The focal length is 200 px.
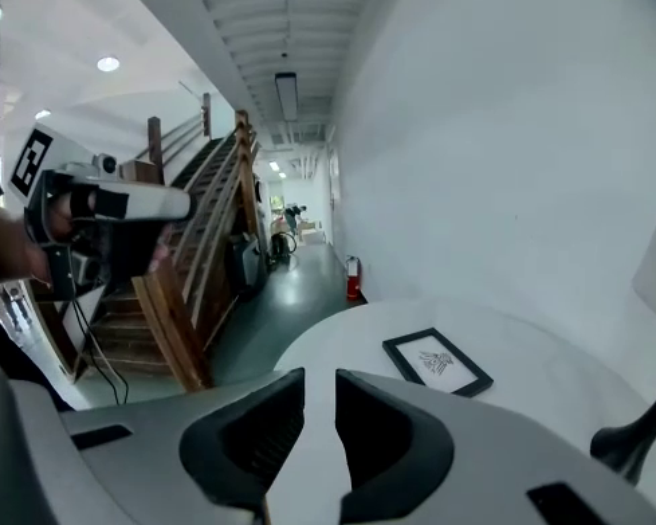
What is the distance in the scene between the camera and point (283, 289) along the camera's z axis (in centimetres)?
242.3

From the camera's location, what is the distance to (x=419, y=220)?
35.47 inches

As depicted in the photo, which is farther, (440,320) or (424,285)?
(424,285)

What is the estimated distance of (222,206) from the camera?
1711 millimetres

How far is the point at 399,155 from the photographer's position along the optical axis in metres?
1.005

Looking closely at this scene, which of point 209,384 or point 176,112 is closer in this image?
point 209,384

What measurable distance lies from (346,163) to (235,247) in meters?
1.579

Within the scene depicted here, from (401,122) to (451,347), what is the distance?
42.36 inches

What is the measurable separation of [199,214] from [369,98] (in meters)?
1.484

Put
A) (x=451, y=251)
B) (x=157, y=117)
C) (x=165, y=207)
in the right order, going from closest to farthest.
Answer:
1. (x=165, y=207)
2. (x=451, y=251)
3. (x=157, y=117)

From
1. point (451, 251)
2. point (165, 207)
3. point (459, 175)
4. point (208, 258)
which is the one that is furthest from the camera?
point (208, 258)

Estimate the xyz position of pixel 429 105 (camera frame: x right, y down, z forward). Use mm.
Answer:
(413, -635, 659)

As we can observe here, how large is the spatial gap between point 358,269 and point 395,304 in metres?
1.525

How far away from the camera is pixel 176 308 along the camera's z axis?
0.816 m

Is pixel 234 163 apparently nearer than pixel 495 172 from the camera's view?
No

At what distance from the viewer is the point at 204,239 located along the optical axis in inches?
52.11

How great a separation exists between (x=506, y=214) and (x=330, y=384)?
585 mm

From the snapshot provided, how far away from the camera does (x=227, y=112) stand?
12.823 ft

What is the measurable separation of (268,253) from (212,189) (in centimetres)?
190.8

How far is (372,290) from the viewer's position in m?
1.701

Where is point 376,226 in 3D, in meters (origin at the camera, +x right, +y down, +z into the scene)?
(0.368, -0.277, 1.514)

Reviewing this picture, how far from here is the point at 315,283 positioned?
8.327 ft

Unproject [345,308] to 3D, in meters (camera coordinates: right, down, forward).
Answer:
(0.172, 0.445, 1.940)
